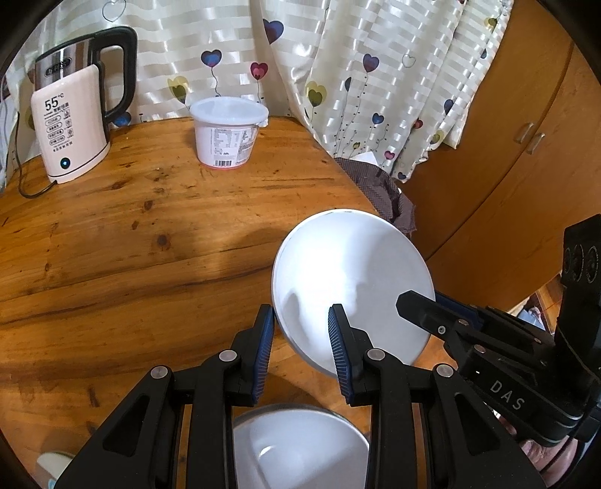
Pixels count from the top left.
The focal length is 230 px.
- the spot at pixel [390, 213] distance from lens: 66.0 cm
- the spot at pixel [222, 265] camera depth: 23.2 cm
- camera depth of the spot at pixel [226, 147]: 28.9 cm
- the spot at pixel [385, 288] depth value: 16.9 cm
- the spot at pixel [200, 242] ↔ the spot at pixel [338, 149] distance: 71.1 cm
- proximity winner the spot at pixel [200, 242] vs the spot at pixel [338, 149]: the spot at pixel [200, 242]
